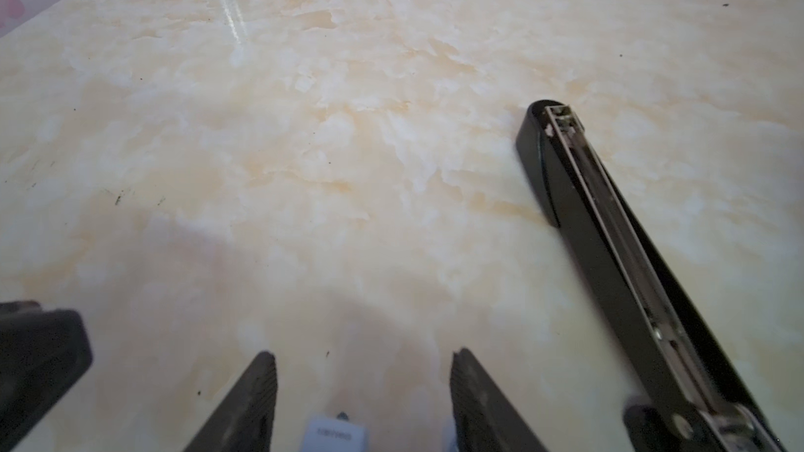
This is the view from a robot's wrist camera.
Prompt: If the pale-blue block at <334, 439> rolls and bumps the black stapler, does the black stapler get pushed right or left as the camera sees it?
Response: right

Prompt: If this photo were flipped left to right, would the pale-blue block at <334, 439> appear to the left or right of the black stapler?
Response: right

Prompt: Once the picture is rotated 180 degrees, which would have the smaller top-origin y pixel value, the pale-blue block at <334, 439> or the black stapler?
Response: the pale-blue block

